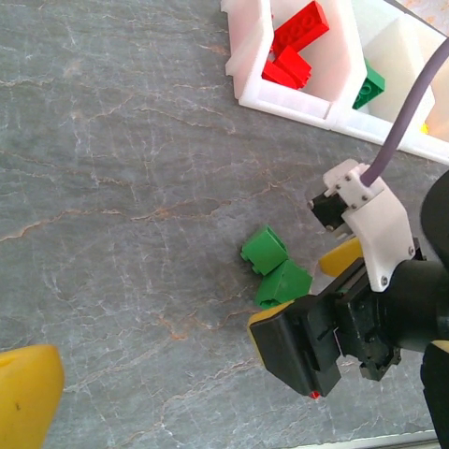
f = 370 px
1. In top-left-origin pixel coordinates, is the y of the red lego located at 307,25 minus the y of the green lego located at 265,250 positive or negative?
negative
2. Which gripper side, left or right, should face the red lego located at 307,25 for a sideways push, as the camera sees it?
right
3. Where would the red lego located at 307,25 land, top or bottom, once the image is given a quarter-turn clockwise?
bottom
